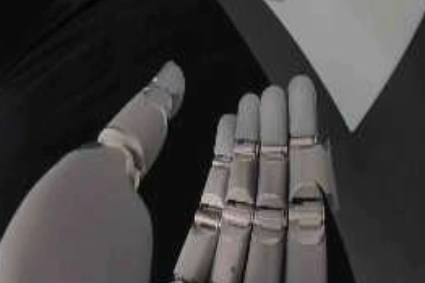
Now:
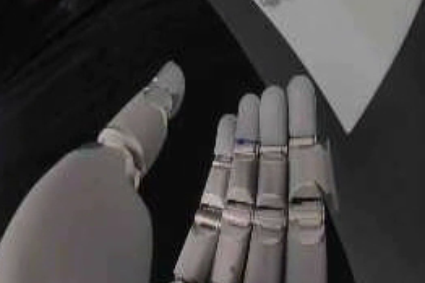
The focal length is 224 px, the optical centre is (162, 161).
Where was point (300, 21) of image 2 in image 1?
[306, 17]
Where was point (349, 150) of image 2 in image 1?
[351, 149]
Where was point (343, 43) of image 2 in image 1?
[349, 41]
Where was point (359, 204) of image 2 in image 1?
[361, 204]
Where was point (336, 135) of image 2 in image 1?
[338, 135]
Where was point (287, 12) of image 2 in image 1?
[293, 7]
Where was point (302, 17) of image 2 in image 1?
[308, 13]
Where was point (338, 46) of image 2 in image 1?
[344, 44]
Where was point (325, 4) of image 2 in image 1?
[332, 0]
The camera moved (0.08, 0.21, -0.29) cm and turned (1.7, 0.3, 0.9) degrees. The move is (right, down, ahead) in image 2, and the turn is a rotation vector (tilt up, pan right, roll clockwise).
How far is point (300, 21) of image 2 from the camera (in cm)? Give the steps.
Same point in image 1: (306, 17)
Lens distortion: too large to triangulate
Depth ≈ 20.6 cm
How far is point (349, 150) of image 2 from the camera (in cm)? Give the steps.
Same point in image 1: (351, 149)
Lens distortion: too large to triangulate
Depth ≈ 20.1 cm
